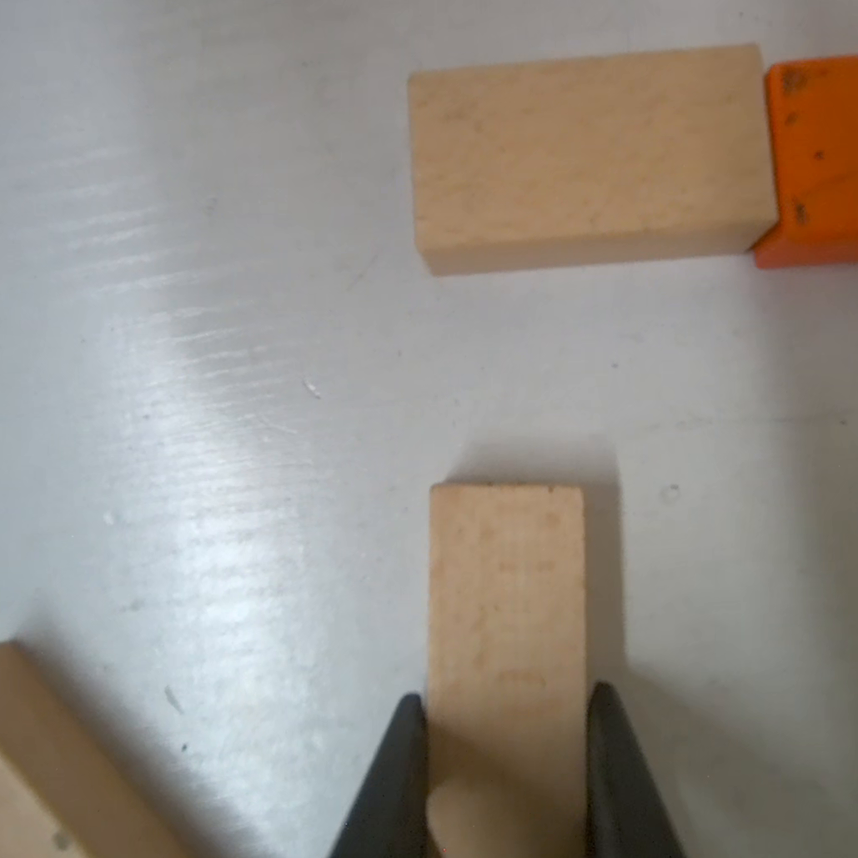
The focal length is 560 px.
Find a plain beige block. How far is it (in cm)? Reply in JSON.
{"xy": [577, 161], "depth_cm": 9.3}
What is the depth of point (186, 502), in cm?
10.1
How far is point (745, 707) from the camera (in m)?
0.098
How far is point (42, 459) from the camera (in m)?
0.102
